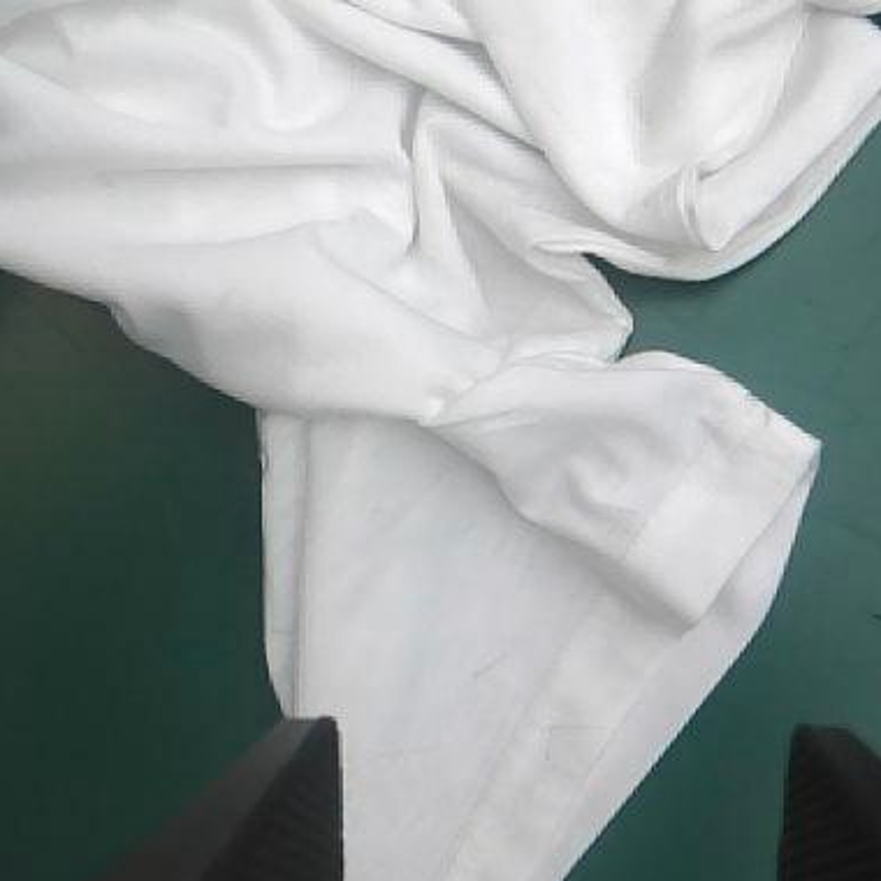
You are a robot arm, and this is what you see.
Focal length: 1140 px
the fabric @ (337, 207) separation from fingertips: 217 millimeters.
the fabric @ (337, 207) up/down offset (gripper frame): Up: 39 millimeters.
